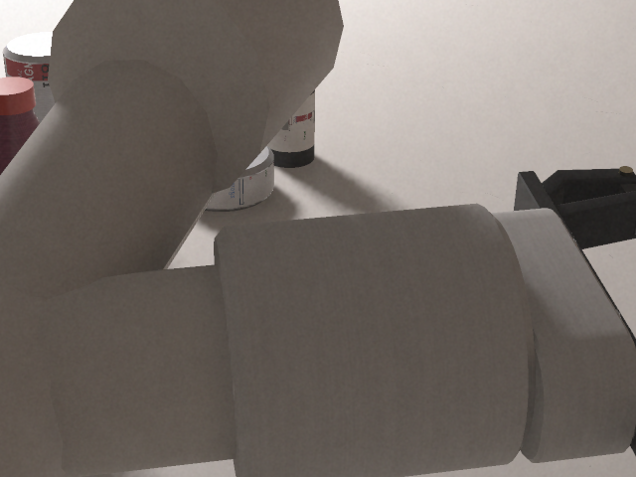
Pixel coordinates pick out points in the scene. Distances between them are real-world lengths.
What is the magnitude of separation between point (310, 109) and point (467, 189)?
0.150 meters

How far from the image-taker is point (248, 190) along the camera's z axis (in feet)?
2.981

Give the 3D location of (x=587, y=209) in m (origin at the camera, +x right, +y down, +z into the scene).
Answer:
(0.087, -0.009, 0.365)

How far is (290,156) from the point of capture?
3.227 feet

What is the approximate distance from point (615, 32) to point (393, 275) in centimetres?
111.4

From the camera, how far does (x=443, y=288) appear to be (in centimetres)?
28.9

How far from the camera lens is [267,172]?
3.016 feet

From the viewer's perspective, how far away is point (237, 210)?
91.6cm

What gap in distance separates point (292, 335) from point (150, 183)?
6.6 cm

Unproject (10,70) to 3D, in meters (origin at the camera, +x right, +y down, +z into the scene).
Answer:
(-0.241, -0.132, 0.887)

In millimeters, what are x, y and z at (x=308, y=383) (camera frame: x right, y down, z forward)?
(-2, 36, 281)

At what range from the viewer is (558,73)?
120.4 centimetres

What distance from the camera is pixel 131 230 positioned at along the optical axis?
1.021 feet

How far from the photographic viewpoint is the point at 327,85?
3.816 feet

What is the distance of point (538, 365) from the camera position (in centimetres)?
29.0

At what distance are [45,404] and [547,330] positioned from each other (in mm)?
129

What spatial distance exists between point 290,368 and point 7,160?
0.448 metres
